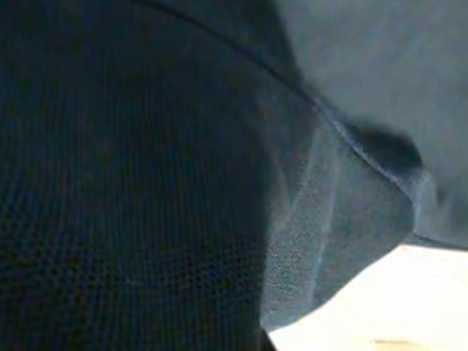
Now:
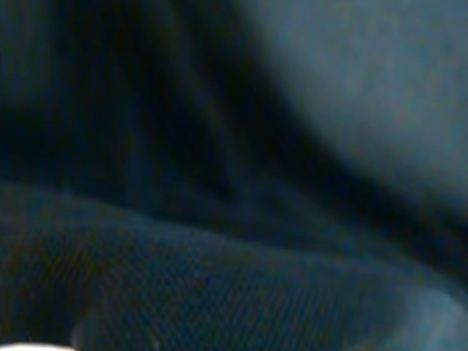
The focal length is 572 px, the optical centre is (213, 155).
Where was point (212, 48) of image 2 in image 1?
out of view
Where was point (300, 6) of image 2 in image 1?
out of view
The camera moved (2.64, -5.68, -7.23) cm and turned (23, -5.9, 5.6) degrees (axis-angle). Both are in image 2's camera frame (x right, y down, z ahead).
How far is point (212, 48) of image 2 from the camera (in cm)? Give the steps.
Same point in image 1: out of view, so can't triangulate
Estimated depth ≈ 22.2 cm
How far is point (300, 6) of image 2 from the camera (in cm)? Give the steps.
Same point in image 1: out of view, so can't triangulate
Estimated depth ≈ 23.3 cm
